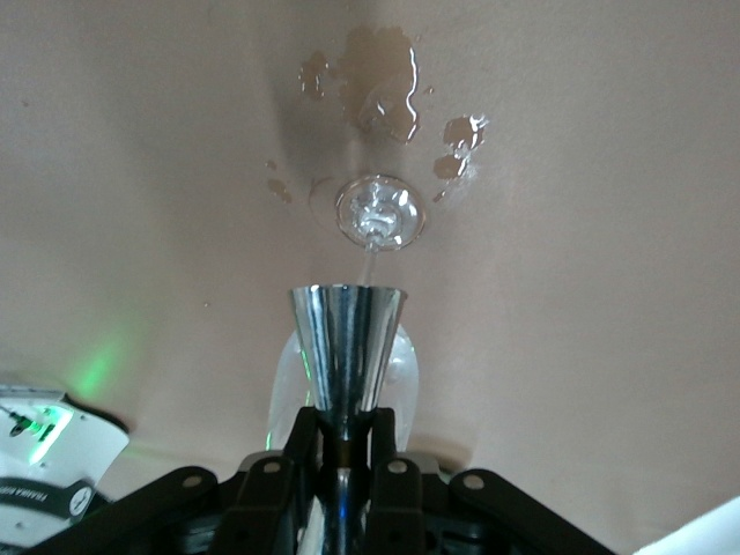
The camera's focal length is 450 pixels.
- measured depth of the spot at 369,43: 10 in
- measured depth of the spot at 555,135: 11 in
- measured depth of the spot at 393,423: 6 in
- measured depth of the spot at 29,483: 25 in
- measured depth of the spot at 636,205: 12 in
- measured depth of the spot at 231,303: 18 in
